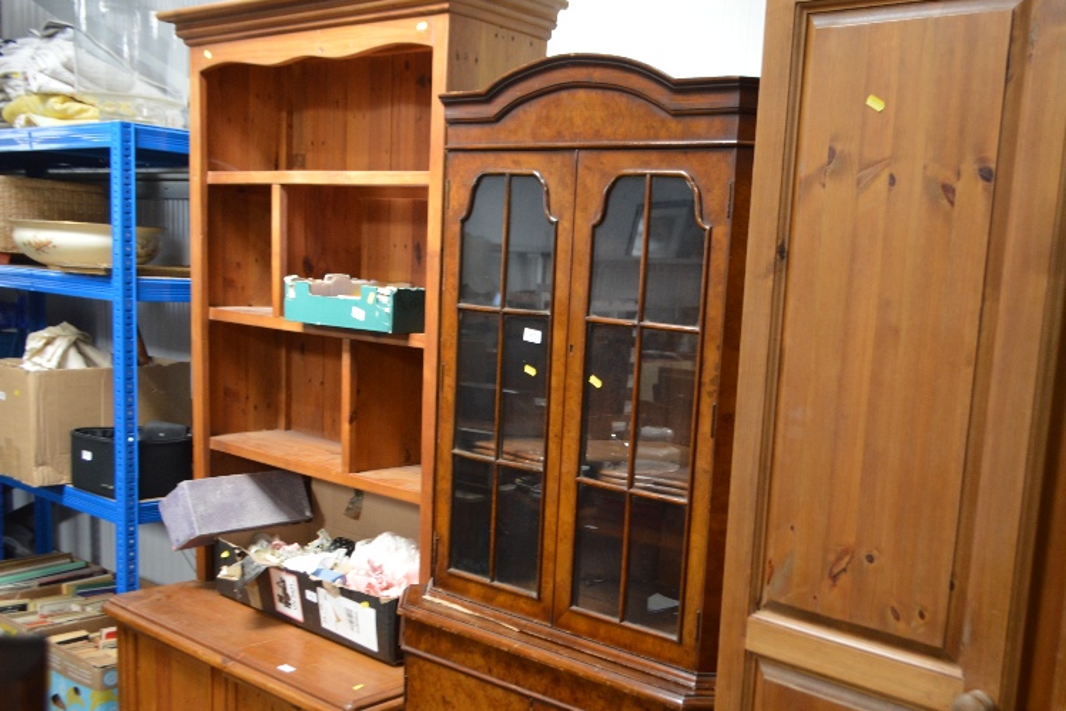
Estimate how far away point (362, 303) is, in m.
2.367
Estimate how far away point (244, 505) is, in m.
2.744
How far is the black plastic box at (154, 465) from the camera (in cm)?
304.7
